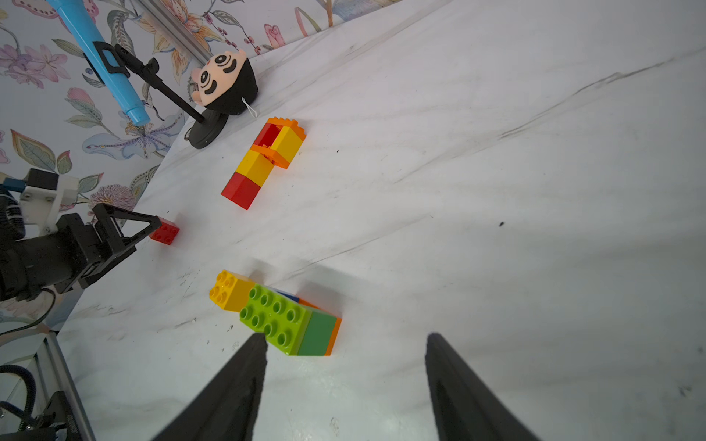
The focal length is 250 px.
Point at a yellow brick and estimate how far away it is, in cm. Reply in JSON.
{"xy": [256, 166], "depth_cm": 36.2}
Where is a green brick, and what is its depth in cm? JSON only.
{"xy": [270, 314], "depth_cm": 20.0}
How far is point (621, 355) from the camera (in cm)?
14.2
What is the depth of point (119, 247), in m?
0.299
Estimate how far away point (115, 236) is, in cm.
30.2
